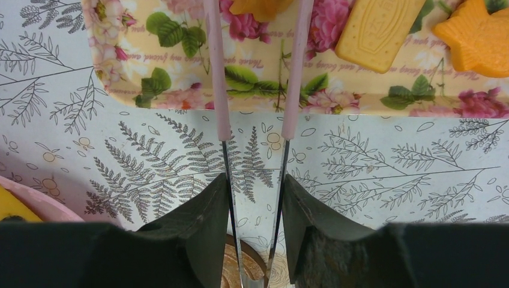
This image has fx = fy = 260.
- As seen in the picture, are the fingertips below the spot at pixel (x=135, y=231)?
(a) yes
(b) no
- b
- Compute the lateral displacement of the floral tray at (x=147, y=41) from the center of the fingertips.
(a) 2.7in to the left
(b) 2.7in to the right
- a
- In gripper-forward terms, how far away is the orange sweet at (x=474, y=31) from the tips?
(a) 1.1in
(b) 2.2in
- b
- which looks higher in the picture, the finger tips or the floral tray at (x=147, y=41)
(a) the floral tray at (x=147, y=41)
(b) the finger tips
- a
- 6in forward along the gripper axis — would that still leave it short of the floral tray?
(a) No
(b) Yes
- a
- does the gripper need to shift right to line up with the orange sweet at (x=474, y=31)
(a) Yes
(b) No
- a
